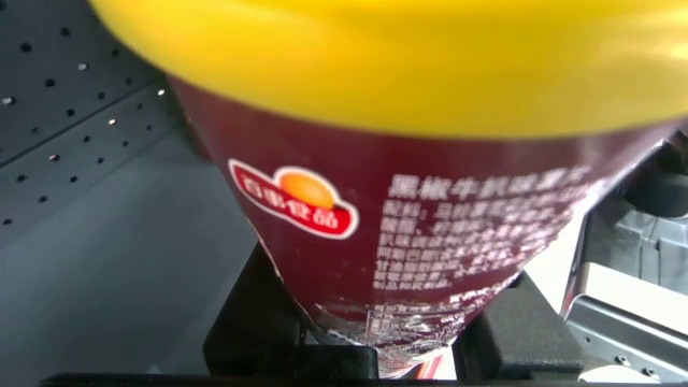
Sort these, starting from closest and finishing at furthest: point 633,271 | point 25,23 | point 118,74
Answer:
point 25,23
point 118,74
point 633,271

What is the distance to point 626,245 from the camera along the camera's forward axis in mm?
442

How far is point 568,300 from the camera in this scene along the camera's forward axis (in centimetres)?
41.2

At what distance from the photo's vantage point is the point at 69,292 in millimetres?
227

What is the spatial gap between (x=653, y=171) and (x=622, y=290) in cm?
18.6

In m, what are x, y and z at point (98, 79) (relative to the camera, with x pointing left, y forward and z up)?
(0.185, 0.262, 0.090)

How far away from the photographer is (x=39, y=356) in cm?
20.1

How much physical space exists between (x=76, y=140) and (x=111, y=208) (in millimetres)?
57

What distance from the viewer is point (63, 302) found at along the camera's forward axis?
0.729 ft

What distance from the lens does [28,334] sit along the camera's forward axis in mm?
207

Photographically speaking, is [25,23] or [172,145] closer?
[25,23]

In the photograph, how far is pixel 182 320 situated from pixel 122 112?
7.19 inches

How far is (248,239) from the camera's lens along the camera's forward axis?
0.269m

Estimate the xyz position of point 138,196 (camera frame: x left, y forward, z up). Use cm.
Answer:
(16.8, 28.5, 0.1)

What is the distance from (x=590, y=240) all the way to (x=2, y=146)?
59.5cm

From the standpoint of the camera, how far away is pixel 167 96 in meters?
0.324

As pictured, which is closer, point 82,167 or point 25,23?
point 25,23

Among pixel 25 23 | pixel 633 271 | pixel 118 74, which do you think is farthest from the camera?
pixel 633 271

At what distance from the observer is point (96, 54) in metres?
0.252

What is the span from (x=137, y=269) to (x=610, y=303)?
461 millimetres

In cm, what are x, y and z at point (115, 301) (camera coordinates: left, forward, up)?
(14.9, 22.7, -6.8)

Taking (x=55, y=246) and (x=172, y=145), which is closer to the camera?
(x=55, y=246)

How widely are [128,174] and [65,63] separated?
0.094m
